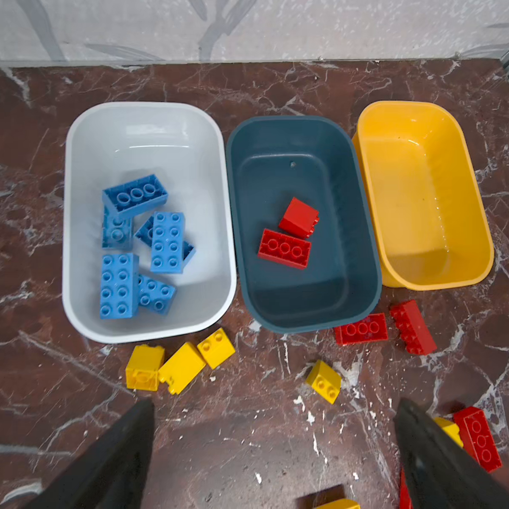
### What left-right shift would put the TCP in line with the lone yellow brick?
right 5.9 cm

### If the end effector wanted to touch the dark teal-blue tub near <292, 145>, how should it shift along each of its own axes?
right 2.8 cm, up 3.3 cm, forward 36.1 cm

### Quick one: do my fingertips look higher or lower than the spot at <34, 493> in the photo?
higher

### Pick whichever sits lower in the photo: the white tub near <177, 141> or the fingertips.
the fingertips

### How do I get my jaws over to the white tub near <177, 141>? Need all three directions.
left 12.6 cm, up 4.1 cm, forward 33.5 cm

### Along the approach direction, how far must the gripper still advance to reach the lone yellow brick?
17.0 cm

